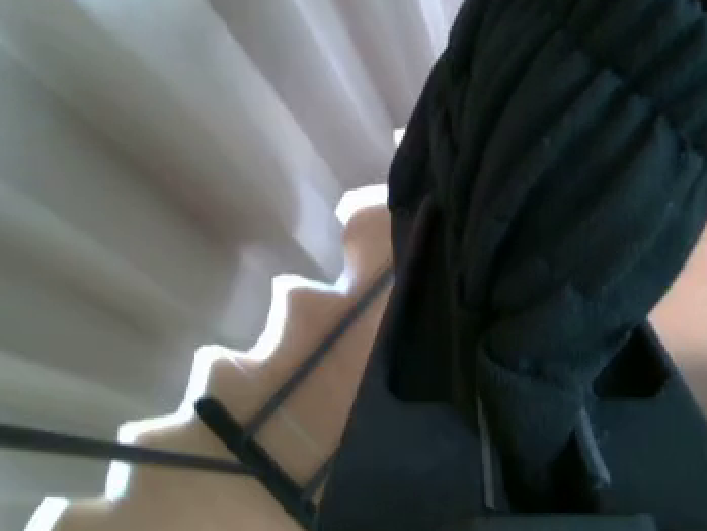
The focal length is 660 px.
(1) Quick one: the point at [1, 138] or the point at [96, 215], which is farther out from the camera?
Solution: the point at [96, 215]
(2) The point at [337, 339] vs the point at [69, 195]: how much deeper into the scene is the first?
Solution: 47.5 centimeters
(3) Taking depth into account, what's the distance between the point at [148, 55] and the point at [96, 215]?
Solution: 24.1 centimeters
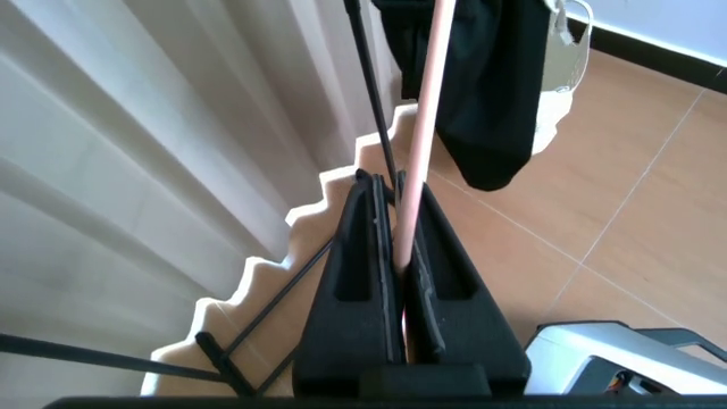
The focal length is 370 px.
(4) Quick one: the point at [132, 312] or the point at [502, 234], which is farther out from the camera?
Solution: the point at [502, 234]
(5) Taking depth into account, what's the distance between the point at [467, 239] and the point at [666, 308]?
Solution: 54.3 centimeters
